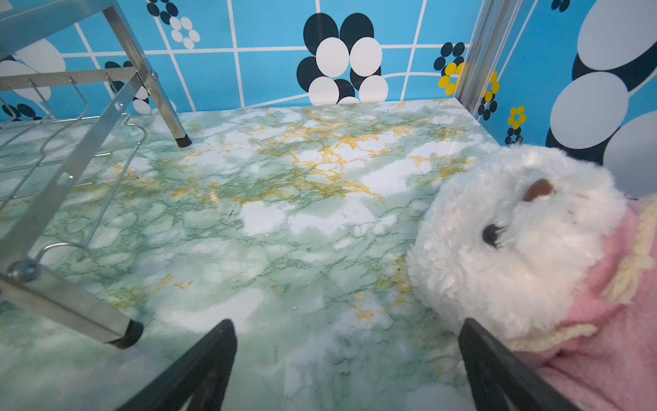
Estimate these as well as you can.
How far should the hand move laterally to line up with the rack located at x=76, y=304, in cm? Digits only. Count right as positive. -14.1
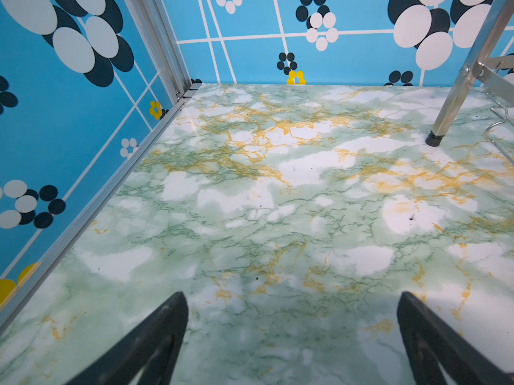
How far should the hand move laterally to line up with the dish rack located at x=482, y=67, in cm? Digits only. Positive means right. 18.1
